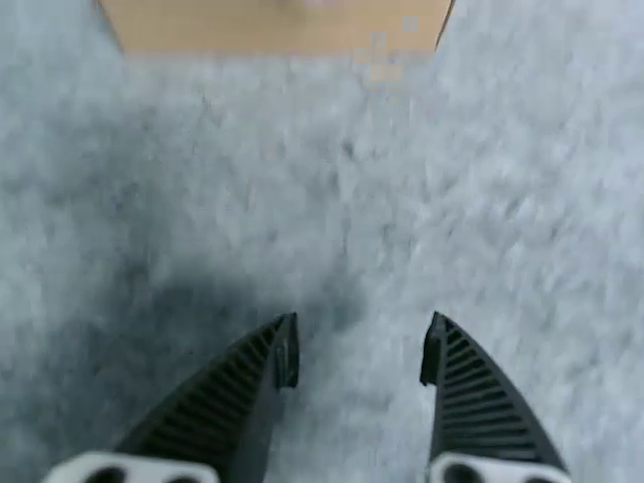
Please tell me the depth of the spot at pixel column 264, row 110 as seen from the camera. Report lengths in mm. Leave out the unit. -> 196
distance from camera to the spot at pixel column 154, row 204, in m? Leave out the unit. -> 0.174
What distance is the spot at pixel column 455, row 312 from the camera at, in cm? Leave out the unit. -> 16.5
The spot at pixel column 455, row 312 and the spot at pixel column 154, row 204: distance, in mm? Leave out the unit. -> 120
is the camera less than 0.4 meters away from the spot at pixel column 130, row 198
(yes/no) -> yes
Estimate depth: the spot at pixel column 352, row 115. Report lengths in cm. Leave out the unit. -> 19.8
